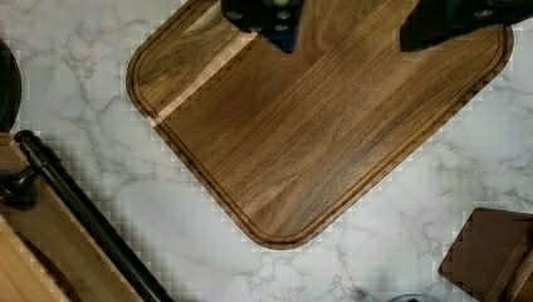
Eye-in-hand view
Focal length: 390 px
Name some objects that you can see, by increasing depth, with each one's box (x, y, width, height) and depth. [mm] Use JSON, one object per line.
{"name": "brown wooden block", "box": [439, 209, 94, 92], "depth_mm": 364}
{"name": "wooden cutting board", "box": [127, 0, 386, 249], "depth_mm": 453}
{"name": "black round pan", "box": [0, 40, 21, 92], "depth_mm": 487}

